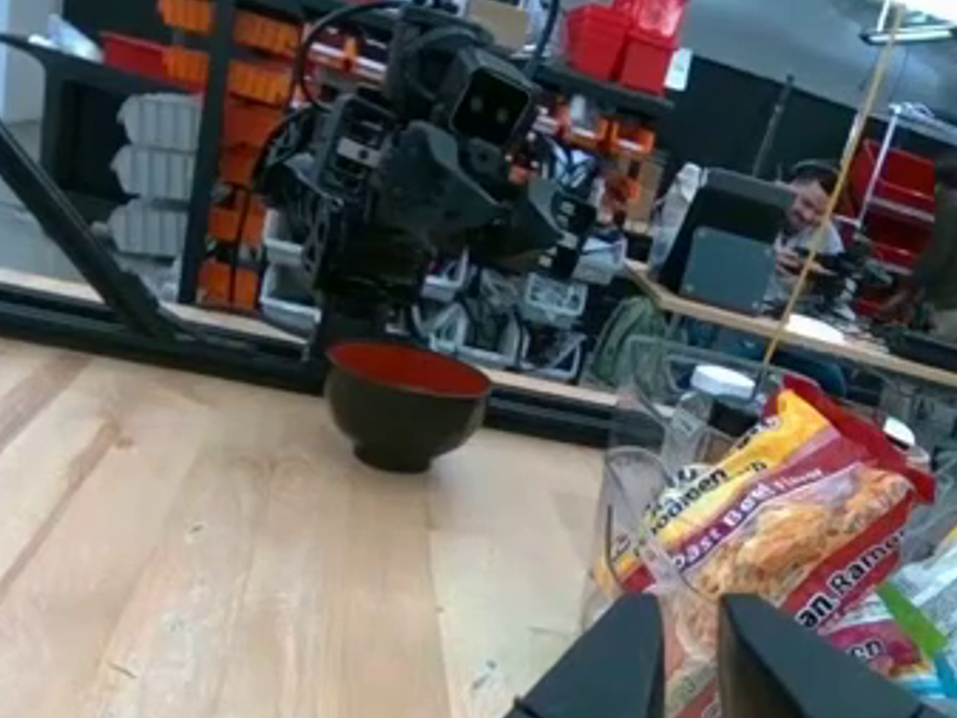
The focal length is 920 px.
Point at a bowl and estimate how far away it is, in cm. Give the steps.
Location: (407, 395)
Edges: (326, 395), (480, 421)
Apparent span = sqrt((480 - 326)^2 + (421 - 395)^2) = 156 px
Real span ≈ 10.2 cm
Distance = focal length * real span / apparent span = 920 * 10.2 / 156 = 60.2 cm
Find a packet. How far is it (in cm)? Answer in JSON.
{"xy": [779, 520], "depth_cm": 34.7}
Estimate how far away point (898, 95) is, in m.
5.154
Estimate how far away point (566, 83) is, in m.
2.235
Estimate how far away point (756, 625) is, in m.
0.095
